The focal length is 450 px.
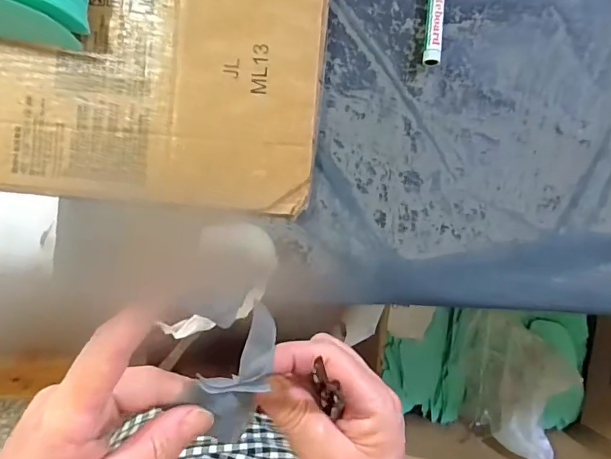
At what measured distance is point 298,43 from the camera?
1.421 feet

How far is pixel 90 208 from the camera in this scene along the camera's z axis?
0.436 m

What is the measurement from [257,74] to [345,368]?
300mm

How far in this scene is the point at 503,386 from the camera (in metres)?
1.021

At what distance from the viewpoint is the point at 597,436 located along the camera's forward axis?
0.998 m

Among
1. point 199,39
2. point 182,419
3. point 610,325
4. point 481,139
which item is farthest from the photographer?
point 610,325

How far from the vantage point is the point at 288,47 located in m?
0.433

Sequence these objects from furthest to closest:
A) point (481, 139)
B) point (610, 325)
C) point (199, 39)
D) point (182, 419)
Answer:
point (610, 325)
point (481, 139)
point (199, 39)
point (182, 419)

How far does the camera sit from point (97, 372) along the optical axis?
20.1 centimetres

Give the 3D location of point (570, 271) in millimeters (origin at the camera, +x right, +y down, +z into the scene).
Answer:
(272, 43, 465)

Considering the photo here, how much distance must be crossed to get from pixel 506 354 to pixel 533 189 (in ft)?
2.254

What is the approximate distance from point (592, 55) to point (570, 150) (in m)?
0.107

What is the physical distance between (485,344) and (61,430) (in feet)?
3.234

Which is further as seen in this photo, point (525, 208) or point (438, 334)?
point (438, 334)

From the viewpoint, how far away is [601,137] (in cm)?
46.9

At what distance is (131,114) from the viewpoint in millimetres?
431

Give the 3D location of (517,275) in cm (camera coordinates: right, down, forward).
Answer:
(21.6, 4.6, 46.2)

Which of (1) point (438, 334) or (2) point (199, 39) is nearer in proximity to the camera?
(2) point (199, 39)

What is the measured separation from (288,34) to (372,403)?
1.121 ft

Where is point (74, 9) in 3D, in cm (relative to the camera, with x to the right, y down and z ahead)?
(-21.5, -20.5, 41.4)

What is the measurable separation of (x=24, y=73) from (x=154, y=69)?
125 mm

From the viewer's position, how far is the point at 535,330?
3.415 feet

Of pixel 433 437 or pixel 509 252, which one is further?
pixel 433 437
